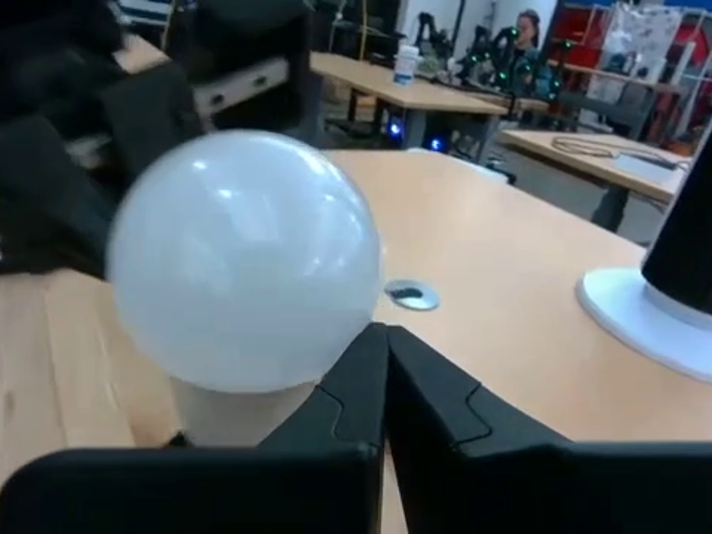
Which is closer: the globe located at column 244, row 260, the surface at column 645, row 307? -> the globe located at column 244, row 260
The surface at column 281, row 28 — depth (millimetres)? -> 179 millimetres
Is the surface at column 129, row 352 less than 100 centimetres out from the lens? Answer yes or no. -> yes
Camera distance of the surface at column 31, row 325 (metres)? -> 0.455 metres
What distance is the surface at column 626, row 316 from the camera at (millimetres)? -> 663 millimetres
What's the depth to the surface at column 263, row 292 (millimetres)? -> 100 millimetres
